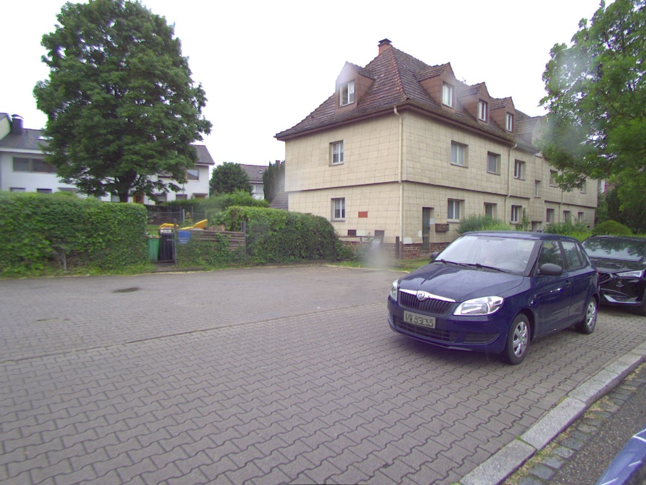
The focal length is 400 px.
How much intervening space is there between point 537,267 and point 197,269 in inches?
402

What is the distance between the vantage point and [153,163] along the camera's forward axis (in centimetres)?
2780

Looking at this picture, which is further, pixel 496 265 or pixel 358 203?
pixel 358 203

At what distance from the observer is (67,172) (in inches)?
1021

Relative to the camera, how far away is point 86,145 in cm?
2417

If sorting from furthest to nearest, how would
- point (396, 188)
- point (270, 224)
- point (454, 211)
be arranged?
point (454, 211) → point (396, 188) → point (270, 224)

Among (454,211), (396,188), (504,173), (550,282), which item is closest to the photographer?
(550,282)

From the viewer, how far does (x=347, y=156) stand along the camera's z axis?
1877 cm

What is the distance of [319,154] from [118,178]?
659 inches

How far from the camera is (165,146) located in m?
26.7

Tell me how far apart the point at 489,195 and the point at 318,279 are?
1422cm

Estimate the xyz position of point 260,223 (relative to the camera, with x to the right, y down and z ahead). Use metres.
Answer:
(-2.34, -0.70, 15.06)

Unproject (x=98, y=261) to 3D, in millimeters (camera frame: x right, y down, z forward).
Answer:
(-6316, 509, 11307)

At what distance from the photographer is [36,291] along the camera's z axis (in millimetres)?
8105

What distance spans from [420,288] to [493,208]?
2038cm

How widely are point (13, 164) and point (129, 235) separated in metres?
33.7

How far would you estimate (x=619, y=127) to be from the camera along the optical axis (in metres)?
10.7

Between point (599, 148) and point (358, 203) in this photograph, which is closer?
point (599, 148)

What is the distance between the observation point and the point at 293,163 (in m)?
21.7

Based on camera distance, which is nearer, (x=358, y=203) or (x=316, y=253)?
(x=316, y=253)

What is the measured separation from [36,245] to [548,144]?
55.2 feet

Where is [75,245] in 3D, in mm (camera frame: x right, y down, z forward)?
(-6782, 69, 10991)

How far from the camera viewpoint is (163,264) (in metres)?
12.8
